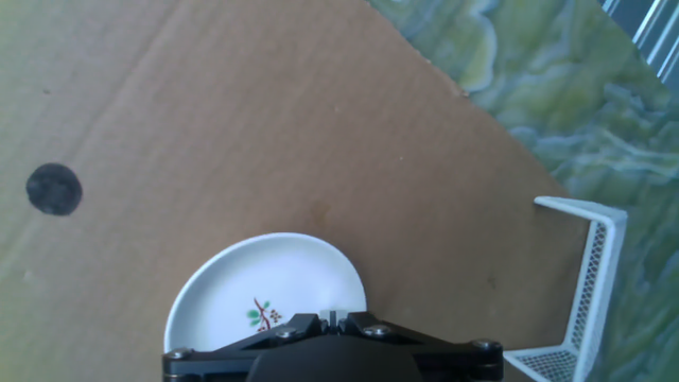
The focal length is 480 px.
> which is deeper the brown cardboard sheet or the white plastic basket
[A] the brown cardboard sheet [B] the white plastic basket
[B]
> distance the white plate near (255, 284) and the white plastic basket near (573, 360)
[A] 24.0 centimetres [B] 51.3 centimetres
[A]
